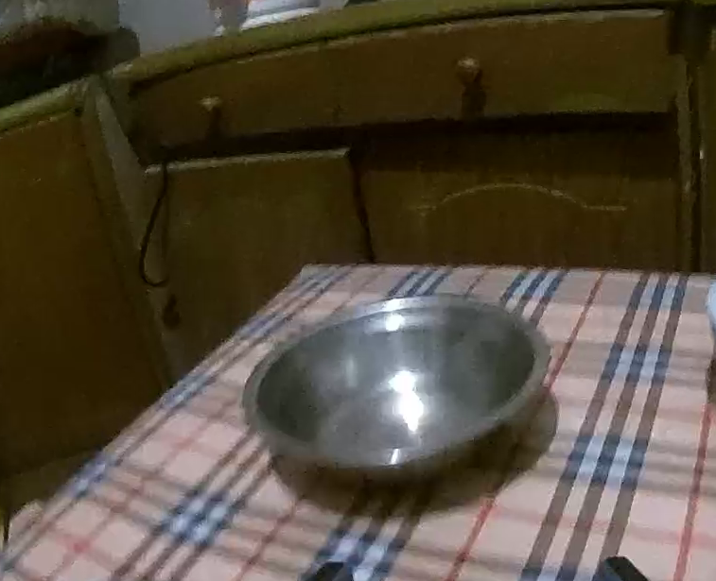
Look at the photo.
What distance separates the point at <365, 363> from the camera? Answer in a sentence.

Relative to the camera, the point at <365, 363> sits at a depth of 45.7 centimeters.

Between the point at <86, 416> and the point at <488, 255>, which is nearer the lens? Answer in a sentence.

Weighing the point at <488, 255> against the point at <86, 416> for camera distance, the nearer is the point at <488, 255>.

From where this photo was taken, how far away is the point at <1, 354>? Answer in a sentence.

The distance from the camera to the point at <1, 354> is 107.9 centimeters.

What's the range from the camera to the point at <59, 410>? Answer in a sentence.

Relative to the camera, the point at <59, 410> sits at a depth of 113.6 centimeters.

How far apart are the point at <86, 416> and the point at <59, 410> in real space, point to point? Answer in a sentence.

The distance separating the point at <86, 416> and the point at <59, 410> is roughly 5.1 centimeters.

What's nearer the camera in this picture, the point at <210, 400> or the point at <357, 530>? Answer in a sentence.

Checking the point at <210, 400> against the point at <357, 530>, the one with less depth is the point at <357, 530>.

